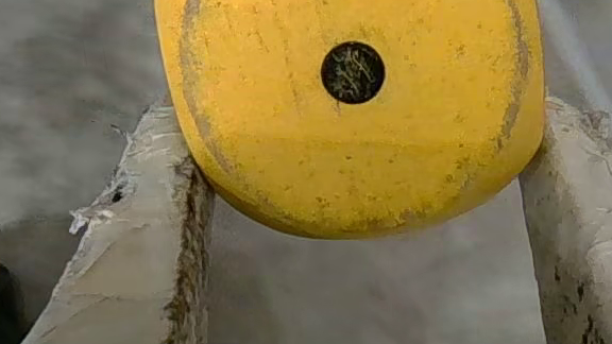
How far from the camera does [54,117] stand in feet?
1.754

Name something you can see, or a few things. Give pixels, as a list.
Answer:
- yellow die (349, 43)

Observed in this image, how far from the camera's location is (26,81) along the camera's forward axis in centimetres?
53.0

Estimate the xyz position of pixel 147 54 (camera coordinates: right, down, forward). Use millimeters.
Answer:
(-122, -90, 519)

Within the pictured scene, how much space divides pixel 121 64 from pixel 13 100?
0.093m

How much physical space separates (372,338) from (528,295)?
0.419ft

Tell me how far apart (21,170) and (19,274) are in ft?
0.289

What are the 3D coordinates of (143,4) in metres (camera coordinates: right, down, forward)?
(-0.123, -0.127, 0.513)

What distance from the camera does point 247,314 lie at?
55.6cm

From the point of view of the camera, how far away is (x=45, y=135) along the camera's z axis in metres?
0.538

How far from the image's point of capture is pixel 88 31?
0.519 m

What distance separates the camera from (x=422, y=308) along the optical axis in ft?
1.788

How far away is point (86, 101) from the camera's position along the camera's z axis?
0.530 meters

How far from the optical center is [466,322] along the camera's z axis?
545 mm
